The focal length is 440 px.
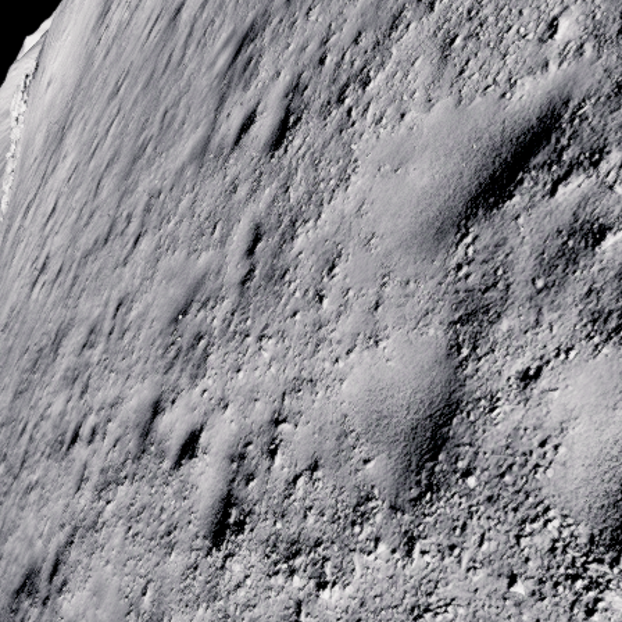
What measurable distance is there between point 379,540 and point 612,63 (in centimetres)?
305

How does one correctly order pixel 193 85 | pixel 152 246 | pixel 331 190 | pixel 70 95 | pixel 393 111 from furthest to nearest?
1. pixel 70 95
2. pixel 193 85
3. pixel 152 246
4. pixel 331 190
5. pixel 393 111

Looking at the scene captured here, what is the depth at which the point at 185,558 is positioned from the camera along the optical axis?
4.14 m

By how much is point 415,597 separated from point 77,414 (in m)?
7.28

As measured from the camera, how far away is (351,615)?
8.66 ft

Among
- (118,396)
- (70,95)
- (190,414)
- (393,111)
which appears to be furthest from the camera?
(70,95)

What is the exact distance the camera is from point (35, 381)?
36.6 ft

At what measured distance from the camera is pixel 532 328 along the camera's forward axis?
2.36m

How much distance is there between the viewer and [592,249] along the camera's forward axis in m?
2.26

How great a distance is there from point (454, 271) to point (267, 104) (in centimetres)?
398

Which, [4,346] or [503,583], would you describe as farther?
[4,346]

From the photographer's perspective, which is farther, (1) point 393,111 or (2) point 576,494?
(1) point 393,111

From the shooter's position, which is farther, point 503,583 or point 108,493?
point 108,493

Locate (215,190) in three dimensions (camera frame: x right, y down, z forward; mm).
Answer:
(-1296, -1622, 6143)

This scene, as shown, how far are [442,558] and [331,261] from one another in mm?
2360

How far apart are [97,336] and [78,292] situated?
2737 millimetres

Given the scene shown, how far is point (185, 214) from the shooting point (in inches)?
266

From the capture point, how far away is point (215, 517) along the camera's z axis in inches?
156

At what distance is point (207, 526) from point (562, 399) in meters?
3.27

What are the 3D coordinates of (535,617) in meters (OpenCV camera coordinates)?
(1.02, 1.39, 1.95)

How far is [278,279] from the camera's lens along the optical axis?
171 inches

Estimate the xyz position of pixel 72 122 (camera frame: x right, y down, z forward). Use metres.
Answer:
(-10.32, -8.11, 19.77)

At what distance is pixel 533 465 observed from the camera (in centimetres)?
215
